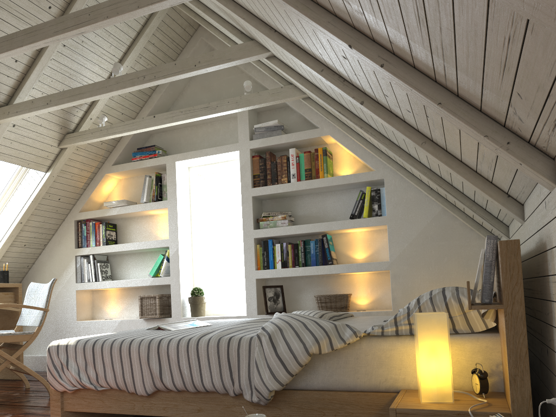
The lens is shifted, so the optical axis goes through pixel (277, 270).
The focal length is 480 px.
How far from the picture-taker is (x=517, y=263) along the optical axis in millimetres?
1207

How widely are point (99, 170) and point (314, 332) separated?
3442 millimetres

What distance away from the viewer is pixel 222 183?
14.1 ft

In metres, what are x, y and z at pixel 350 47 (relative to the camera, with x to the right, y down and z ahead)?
(0.18, -0.55, 1.17)

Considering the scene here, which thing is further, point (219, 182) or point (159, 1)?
point (219, 182)

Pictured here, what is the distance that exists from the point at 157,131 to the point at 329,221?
1821 millimetres

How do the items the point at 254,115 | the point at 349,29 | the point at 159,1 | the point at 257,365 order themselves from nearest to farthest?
the point at 349,29 < the point at 257,365 < the point at 159,1 < the point at 254,115

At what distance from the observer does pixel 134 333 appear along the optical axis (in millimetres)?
2178

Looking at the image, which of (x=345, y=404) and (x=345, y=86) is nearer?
(x=345, y=404)

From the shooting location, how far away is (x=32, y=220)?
4205 millimetres

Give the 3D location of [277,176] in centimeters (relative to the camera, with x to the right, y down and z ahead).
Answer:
(0, -74, 375)

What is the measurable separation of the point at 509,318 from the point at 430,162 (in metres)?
1.03

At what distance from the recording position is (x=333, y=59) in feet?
5.37

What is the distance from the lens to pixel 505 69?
791 millimetres

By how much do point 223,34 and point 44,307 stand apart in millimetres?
2245

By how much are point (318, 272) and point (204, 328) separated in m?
1.57

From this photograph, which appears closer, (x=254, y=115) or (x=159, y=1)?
(x=159, y=1)

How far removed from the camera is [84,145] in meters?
4.03

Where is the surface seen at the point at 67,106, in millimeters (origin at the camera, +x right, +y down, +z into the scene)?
(-1358, -1055, 3073)

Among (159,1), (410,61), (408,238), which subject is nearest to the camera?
(410,61)

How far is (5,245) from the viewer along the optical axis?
163 inches

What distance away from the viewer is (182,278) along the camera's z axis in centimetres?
404

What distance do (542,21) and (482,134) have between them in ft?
1.79
